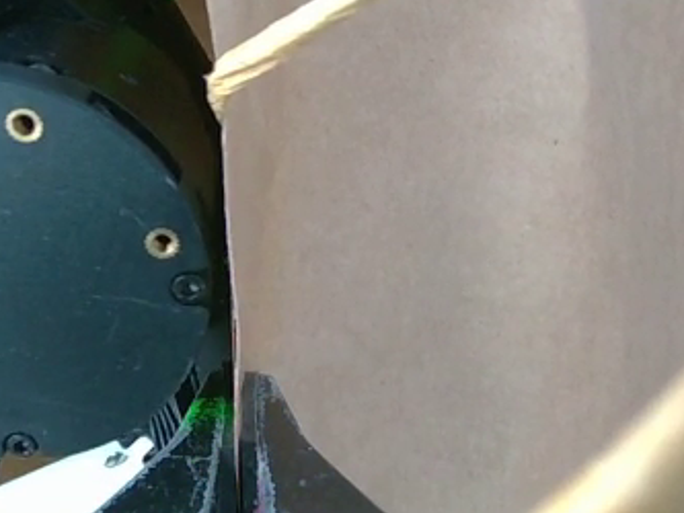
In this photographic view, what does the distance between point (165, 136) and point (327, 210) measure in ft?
0.17

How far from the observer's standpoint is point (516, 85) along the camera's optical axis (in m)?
0.21

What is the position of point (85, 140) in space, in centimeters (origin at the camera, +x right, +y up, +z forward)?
(-3.3, 1.5, 10.1)

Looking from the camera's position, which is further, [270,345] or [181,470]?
[270,345]

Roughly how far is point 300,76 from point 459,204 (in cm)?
5.0

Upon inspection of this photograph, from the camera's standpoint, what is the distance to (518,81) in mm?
207

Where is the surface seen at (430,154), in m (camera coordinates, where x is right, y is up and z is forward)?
(0.019, 0.022, 0.182)

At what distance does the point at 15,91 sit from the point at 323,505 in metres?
0.06

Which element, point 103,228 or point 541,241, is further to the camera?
point 541,241

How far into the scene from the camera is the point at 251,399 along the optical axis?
129mm

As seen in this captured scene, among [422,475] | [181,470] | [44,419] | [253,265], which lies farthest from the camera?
[422,475]

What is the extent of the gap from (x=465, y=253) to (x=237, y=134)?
67 mm

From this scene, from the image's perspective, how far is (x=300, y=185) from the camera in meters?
0.15

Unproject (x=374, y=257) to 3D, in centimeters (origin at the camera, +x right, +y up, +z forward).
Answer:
(0.6, 0.0, 16.4)

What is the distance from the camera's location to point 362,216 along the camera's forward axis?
164 mm

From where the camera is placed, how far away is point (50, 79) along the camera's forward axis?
0.331ft

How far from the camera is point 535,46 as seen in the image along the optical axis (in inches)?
8.35

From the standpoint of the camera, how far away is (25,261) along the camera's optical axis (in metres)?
0.11

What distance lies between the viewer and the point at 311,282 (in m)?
0.15

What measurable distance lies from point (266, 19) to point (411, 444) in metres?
0.09

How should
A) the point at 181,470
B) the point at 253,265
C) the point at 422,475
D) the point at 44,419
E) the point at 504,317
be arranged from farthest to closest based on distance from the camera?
the point at 504,317
the point at 422,475
the point at 253,265
the point at 44,419
the point at 181,470

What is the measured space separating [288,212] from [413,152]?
0.133ft
